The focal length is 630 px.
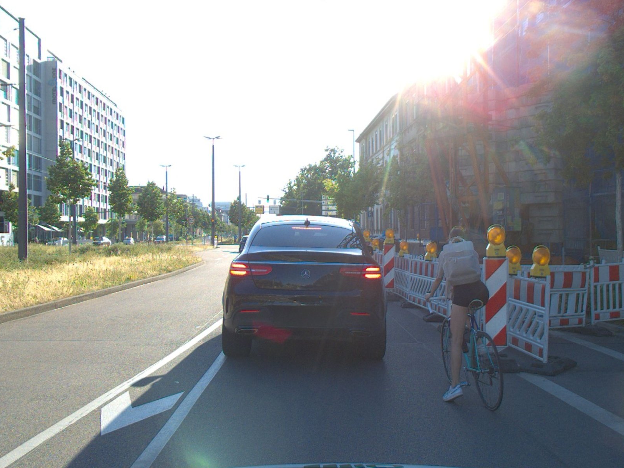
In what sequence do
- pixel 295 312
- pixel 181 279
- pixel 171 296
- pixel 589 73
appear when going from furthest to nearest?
pixel 181 279
pixel 171 296
pixel 589 73
pixel 295 312

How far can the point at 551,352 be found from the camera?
849 centimetres

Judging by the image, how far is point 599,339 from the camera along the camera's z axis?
379 inches

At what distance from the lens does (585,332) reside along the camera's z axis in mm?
10253

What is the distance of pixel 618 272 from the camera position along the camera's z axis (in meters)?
10.4

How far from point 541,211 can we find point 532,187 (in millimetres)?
660

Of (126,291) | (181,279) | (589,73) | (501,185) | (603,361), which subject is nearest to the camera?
(603,361)

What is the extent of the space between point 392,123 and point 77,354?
49.2 metres

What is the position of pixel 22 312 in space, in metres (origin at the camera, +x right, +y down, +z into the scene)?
(-4.99, 1.29, 10.93)

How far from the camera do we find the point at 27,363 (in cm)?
731

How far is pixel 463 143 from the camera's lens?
16015 mm

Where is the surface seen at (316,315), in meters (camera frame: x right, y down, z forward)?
(0.05, 0.86, 7.02)

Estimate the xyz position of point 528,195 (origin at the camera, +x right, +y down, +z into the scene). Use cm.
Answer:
(565, -94, 1638)

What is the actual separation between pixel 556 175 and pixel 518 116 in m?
1.86

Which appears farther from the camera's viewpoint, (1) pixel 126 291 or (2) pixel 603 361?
(1) pixel 126 291

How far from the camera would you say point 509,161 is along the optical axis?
55.5 ft

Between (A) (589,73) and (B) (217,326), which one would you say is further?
(A) (589,73)

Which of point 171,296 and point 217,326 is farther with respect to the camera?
point 171,296

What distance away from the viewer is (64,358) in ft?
24.8

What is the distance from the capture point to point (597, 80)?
11.9m

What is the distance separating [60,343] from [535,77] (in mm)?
9635

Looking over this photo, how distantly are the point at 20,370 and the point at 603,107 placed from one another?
409 inches

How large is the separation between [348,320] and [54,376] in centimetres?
318
